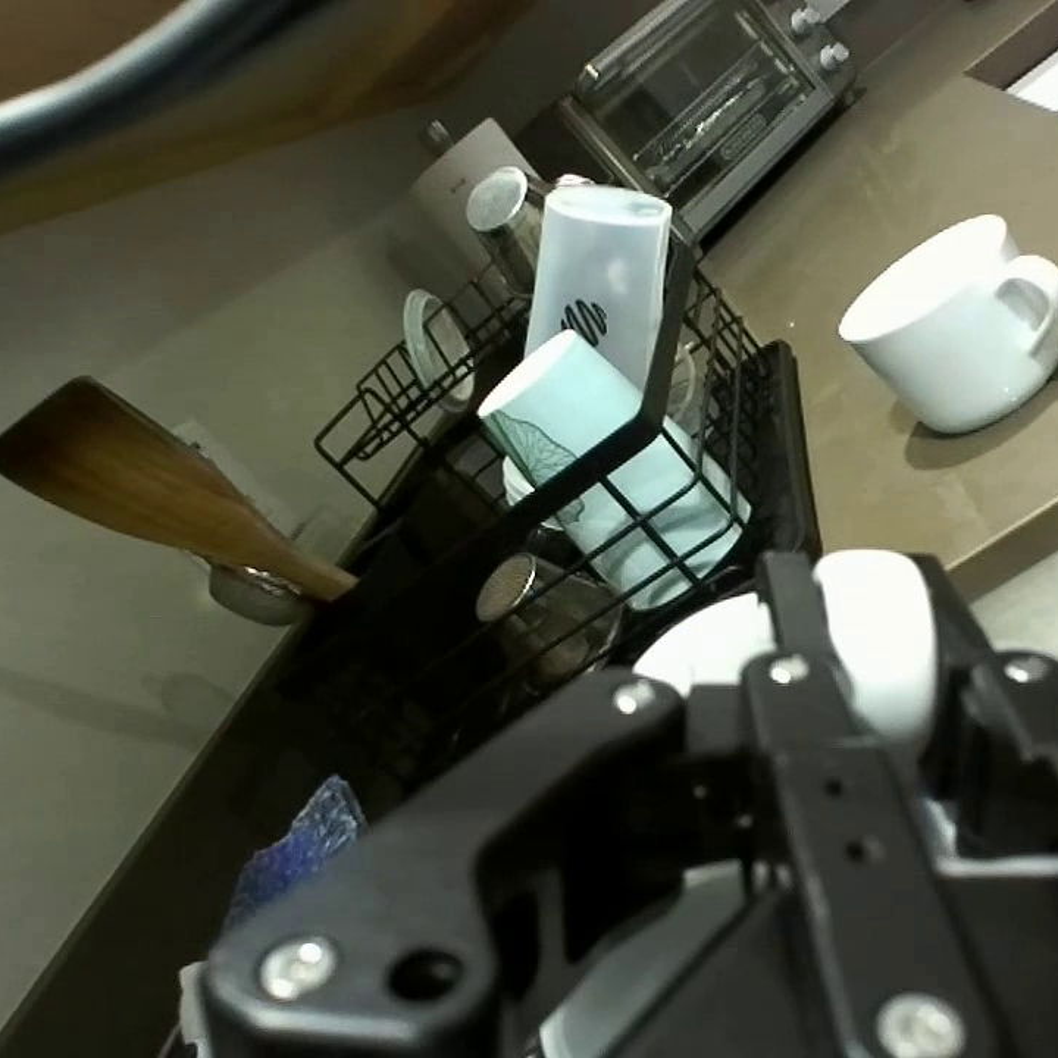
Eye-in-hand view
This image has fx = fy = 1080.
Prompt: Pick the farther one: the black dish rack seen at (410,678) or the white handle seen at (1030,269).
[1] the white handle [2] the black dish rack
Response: 2

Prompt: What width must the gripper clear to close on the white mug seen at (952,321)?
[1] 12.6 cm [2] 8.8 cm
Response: 2

